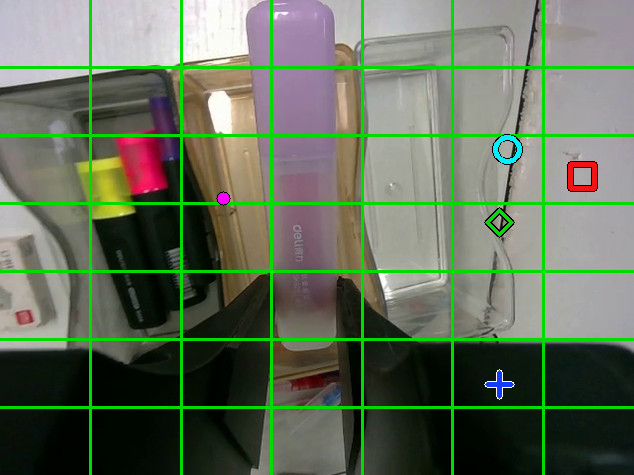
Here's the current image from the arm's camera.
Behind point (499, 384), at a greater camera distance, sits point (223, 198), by 204 millimeters.
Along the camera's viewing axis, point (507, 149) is 260 millimeters out.
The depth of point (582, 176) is 270 millimeters.
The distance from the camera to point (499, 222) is 274 millimeters.
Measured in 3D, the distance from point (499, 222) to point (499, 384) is 268 millimeters.
